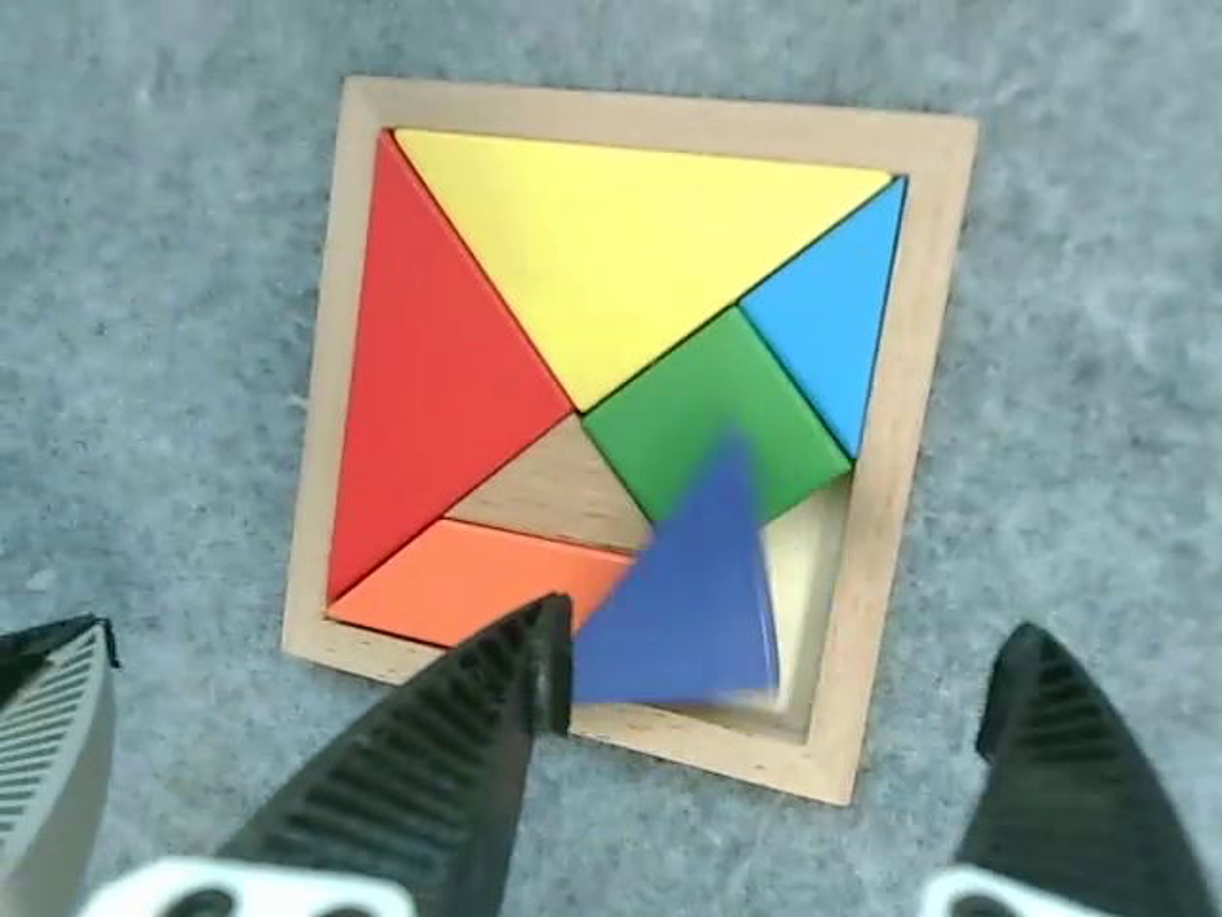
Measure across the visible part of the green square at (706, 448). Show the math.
True size ≈ 3.5 cm
Edge pixels: (636, 499), (792, 386)
Apparent size = √((792 − 636)² + (499 − 386)²) = 193 px
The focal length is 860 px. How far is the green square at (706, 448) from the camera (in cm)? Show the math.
Depth = focal length × true size / apparent size = 860 × 3.5 / 193 = 15.6 cm
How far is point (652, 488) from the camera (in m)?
0.159
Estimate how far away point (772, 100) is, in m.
0.160
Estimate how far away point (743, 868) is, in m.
0.168
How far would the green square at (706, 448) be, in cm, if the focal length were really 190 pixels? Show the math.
Depth = focal length × true size / apparent size = 190 × 3.5 / 193 = 3.4 cm
